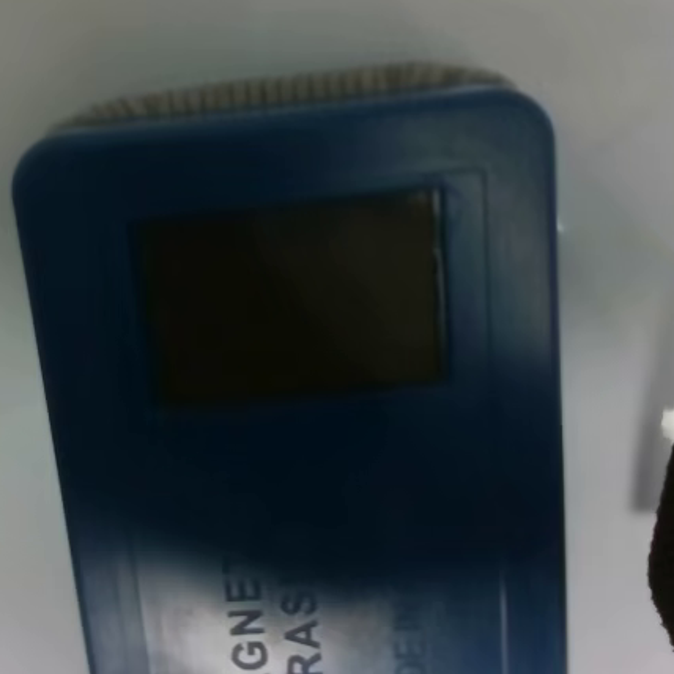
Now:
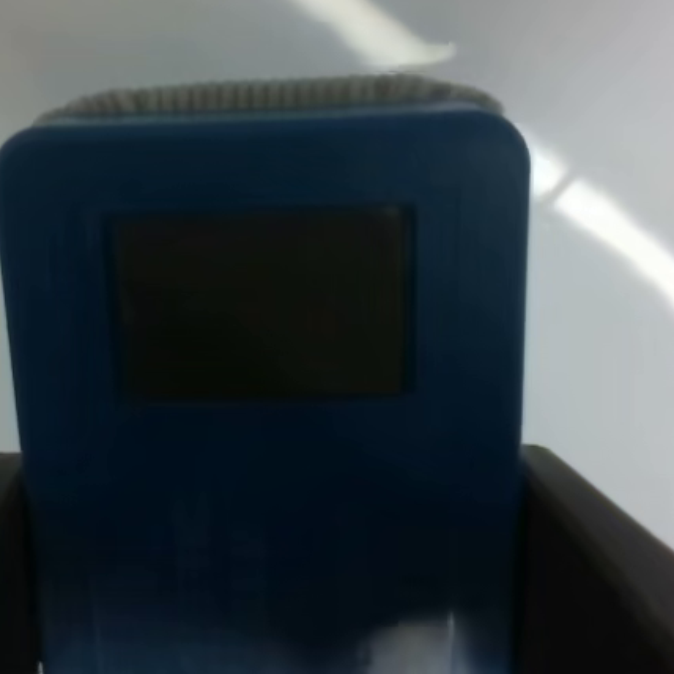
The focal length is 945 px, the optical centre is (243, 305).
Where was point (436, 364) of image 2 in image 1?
moved
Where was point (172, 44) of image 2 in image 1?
out of view
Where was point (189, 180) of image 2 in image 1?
moved
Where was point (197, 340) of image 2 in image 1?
moved
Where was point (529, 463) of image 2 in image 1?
on the gripper
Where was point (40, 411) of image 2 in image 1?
on the gripper
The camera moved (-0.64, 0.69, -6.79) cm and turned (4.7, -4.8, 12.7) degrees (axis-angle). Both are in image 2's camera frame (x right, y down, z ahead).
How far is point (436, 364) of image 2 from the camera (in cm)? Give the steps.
Match in image 1: it moved, so can't triangulate
Estimated depth ≈ 9.7 cm
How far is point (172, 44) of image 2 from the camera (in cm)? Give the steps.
Match in image 1: out of view, so can't triangulate
Estimated depth ≈ 17.6 cm
